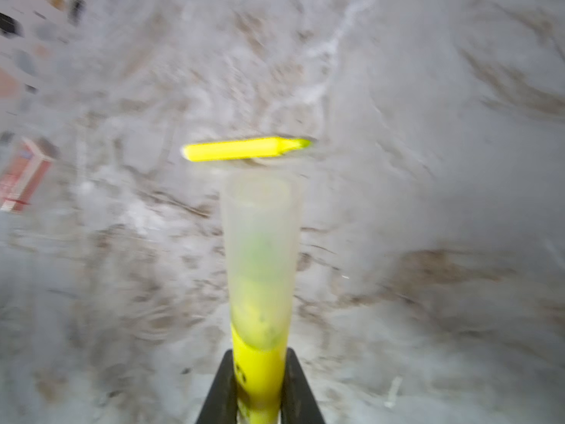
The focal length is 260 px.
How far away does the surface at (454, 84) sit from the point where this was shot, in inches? The camera is separated from the surface at (454, 84) by 7.7 inches.
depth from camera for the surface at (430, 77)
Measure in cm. In this image, the depth of the surface at (430, 77) is roughly 20.1 centimeters.
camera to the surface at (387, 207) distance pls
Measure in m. Seen from the camera, the surface at (387, 207) lies at a depth of 0.187 meters.
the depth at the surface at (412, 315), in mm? From the lens, the surface at (412, 315) is about 167 millimeters away.
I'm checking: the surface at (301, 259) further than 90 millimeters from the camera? yes
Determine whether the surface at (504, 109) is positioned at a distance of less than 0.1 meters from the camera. no
